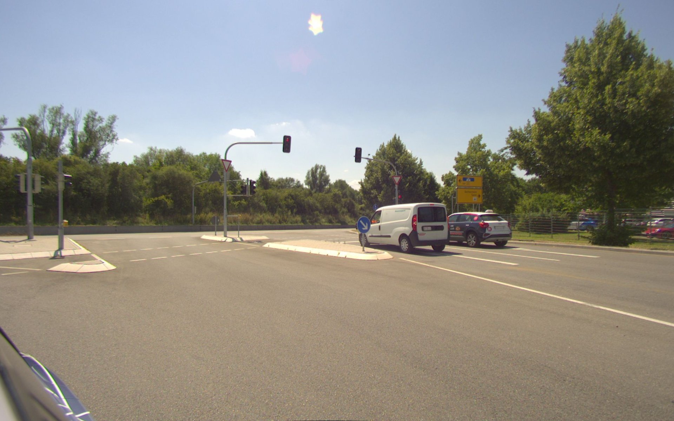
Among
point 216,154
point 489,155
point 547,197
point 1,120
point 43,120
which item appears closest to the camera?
point 489,155

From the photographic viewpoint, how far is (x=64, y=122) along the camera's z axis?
47072 millimetres

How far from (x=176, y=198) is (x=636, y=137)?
45.7 metres

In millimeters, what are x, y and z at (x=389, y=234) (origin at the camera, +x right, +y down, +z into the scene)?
(2296, 991, 14010)

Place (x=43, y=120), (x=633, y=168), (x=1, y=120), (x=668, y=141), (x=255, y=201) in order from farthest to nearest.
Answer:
(x=255, y=201) → (x=43, y=120) → (x=1, y=120) → (x=633, y=168) → (x=668, y=141)

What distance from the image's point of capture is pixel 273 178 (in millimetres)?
65707

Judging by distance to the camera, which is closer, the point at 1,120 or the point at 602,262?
the point at 602,262

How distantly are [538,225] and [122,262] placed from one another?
117 ft

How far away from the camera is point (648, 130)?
13.8m

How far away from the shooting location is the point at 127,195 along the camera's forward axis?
1590 inches

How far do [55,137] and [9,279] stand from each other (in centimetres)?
4382

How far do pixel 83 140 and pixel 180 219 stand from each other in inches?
638

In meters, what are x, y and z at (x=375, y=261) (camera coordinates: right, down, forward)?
(1.32, 1.53, 10.58)

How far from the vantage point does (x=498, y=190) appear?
2708 centimetres

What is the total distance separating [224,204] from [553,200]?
41623 mm

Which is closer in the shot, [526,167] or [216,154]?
[526,167]

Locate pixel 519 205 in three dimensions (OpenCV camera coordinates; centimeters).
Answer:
(2013, -37, 3751)

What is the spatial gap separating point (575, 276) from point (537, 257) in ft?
10.6

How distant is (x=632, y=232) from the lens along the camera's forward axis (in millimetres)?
15382

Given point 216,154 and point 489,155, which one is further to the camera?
point 216,154

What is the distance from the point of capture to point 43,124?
4411cm

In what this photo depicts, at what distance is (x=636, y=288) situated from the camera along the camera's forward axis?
641 cm

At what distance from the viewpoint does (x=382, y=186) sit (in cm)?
4241
